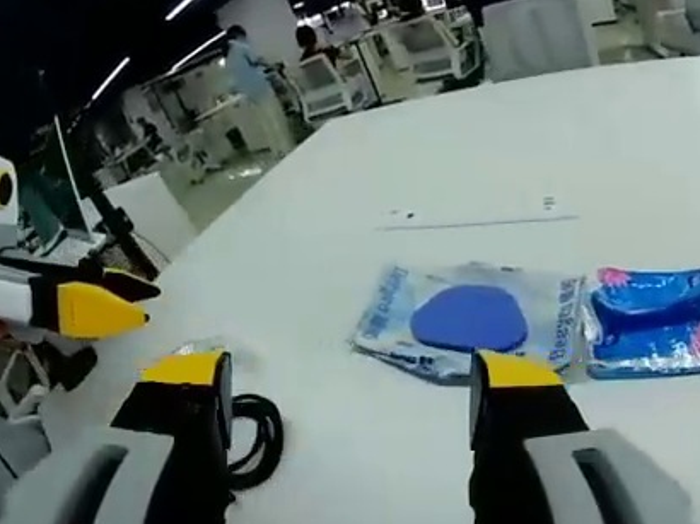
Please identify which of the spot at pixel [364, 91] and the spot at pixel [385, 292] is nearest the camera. The spot at pixel [385, 292].
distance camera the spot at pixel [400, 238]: 488 mm.
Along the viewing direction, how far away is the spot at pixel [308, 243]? 576 mm.
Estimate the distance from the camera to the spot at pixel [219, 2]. 4117 mm.
